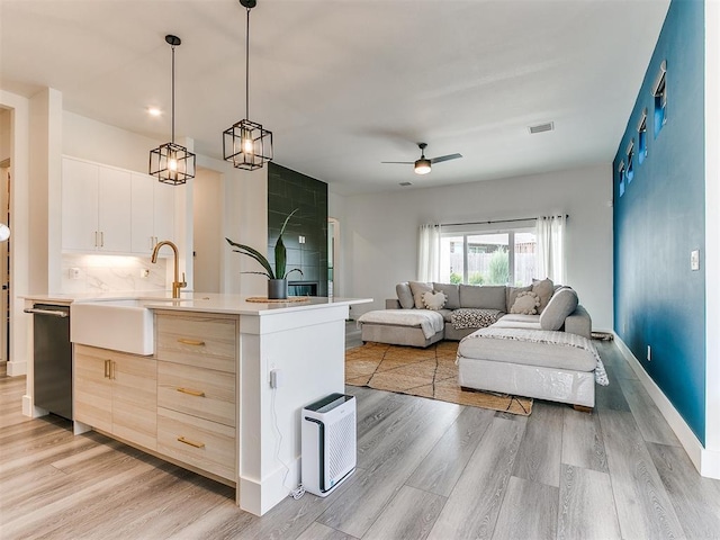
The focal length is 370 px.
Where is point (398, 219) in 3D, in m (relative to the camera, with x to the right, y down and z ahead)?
(0.82, -1.06, 7.77)

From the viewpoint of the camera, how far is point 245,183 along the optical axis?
584cm

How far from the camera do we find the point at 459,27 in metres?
2.60

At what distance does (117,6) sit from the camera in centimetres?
243

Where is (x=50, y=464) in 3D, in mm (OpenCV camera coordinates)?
(-1710, 1071, 2029)

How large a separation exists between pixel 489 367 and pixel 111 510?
2704 millimetres

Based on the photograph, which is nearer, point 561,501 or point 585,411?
point 561,501

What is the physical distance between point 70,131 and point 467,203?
604 cm

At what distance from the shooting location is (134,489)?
1791 mm

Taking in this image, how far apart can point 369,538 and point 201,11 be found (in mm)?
3171

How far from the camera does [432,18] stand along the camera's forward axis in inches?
99.0

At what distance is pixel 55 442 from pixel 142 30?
286 cm

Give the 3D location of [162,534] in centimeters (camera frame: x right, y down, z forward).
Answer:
(-79, 106, 147)

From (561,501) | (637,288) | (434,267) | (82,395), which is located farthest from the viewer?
(434,267)

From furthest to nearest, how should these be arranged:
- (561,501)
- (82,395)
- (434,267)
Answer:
1. (434,267)
2. (82,395)
3. (561,501)

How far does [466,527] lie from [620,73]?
3730mm

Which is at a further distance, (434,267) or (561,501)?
(434,267)

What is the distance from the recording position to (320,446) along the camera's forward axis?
5.65 feet

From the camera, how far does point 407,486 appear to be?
5.97 feet

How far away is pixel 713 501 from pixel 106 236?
207 inches

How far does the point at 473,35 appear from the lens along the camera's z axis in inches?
106

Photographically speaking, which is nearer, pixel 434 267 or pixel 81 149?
pixel 81 149

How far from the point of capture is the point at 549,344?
2930 mm
